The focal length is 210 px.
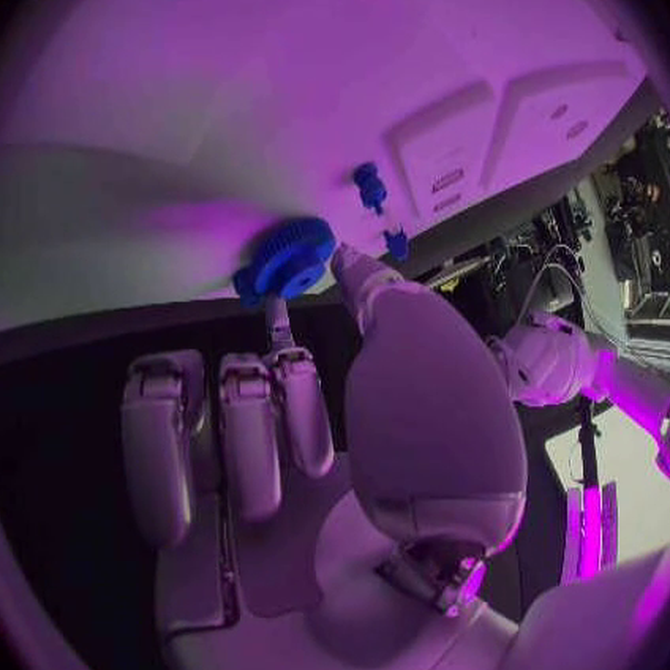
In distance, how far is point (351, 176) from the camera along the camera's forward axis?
0.318 ft

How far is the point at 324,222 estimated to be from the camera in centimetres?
12.6

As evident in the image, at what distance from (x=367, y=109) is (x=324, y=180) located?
0.122 feet

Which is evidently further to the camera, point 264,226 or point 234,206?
point 264,226

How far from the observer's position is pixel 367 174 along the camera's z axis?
93mm

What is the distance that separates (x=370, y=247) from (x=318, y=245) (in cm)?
9.6

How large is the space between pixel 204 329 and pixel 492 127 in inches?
11.63

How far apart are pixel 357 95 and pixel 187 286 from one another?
0.13 metres

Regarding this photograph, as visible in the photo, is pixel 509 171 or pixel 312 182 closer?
pixel 312 182

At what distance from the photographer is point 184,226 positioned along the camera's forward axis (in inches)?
3.01

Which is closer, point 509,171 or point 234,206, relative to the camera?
point 234,206

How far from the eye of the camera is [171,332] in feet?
0.61

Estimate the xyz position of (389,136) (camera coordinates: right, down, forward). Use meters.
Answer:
(0.024, -0.071, 0.078)

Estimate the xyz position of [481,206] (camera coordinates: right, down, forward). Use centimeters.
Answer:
(17.1, -12.1, 19.7)

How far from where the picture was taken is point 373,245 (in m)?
0.21

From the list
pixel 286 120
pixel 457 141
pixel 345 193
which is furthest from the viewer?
pixel 345 193

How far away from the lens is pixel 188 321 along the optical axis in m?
0.20

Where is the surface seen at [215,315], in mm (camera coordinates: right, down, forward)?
(-143, -19, 231)

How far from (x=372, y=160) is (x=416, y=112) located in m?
0.03

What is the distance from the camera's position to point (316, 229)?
0.12 metres

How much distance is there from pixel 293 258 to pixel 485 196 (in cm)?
20.0

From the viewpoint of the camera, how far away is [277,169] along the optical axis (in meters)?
0.07

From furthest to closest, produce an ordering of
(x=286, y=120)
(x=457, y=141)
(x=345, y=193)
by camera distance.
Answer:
(x=345, y=193), (x=457, y=141), (x=286, y=120)
